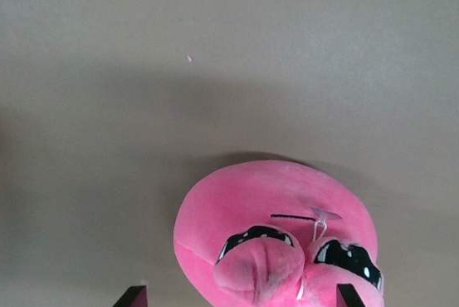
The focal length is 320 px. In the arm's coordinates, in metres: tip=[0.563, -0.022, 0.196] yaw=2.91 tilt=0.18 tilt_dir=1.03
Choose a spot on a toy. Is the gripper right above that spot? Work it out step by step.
Toy: at (274, 231)
Where the gripper would land: (246, 266)
Error right in the image ≈ 0.016 m
Error up in the image ≈ 0.011 m
Image right, in the arm's axes = (cos(yaw), sin(yaw)) = (cos(2.91), sin(2.91)) = (-0.973, 0.230)
Image up, in the arm's axes = (-sin(yaw), cos(yaw)) = (-0.230, -0.973)
Move = error right × image right + error up × image up = 0.016 × (-0.973, 0.230) + 0.011 × (-0.230, -0.973) = (-0.018, -0.007) m
Goal = tip + move = (0.563, -0.022) + (-0.018, -0.007) = (0.545, -0.029) m
Length of the move = √((-0.018)² + (-0.007)²) = 0.019 m
Lined up (within 0.02 m)? 0.019 < 0.02, so yes
